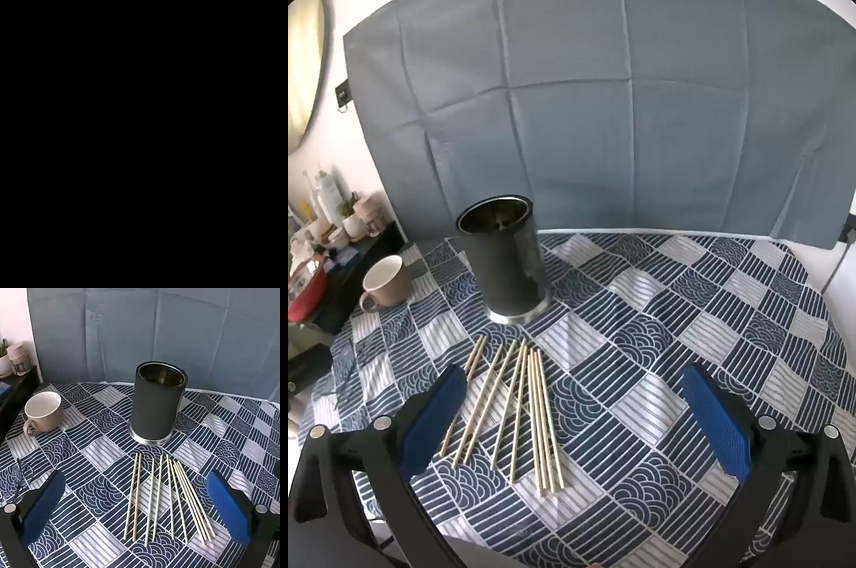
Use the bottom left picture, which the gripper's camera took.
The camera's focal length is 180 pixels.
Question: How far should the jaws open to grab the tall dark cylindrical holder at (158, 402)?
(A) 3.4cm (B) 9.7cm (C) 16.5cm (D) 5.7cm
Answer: B

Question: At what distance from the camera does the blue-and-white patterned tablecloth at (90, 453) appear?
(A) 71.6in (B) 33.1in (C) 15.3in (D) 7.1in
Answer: C

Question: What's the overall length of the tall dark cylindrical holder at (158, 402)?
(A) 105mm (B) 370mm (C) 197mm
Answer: C

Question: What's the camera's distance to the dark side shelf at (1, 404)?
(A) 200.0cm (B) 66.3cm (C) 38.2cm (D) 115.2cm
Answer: C

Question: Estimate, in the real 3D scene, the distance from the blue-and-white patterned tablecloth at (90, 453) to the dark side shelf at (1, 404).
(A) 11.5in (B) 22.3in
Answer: A

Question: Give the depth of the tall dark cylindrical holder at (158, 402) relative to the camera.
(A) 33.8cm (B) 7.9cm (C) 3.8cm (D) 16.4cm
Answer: A

